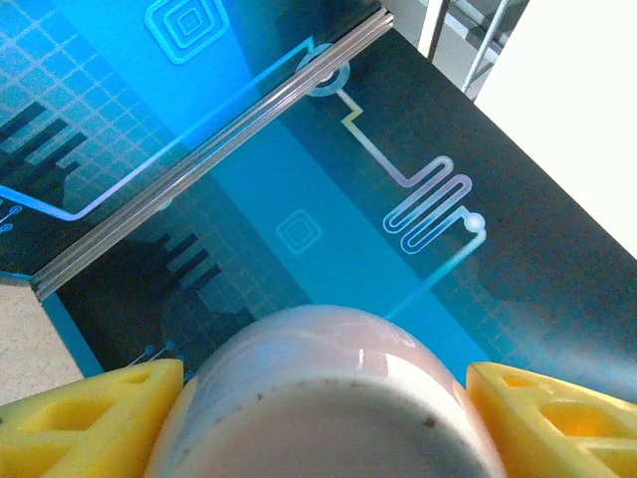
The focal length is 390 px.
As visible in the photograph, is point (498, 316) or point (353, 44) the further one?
point (353, 44)

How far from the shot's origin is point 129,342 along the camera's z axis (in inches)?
30.73

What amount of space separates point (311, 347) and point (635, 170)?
99.40 inches

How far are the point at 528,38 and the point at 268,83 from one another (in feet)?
6.103

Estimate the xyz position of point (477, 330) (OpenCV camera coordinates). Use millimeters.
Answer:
(299, 172, 727)

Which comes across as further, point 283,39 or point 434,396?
point 283,39

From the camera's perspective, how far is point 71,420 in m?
0.072

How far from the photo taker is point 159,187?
0.814 metres

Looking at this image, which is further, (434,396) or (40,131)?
(40,131)

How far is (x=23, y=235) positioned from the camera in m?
0.687

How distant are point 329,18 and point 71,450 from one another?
0.872 m

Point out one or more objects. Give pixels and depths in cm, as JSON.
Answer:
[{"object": "mug", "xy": [323, 418], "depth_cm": 5.9}]

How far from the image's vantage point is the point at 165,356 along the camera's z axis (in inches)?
30.30

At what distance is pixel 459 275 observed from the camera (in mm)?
749

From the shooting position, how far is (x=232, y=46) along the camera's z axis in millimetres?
670

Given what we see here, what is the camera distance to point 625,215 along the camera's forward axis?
7.055ft

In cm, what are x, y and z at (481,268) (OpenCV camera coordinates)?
(31.5, 5.8, 74.7)

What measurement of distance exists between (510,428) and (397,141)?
2.600 ft
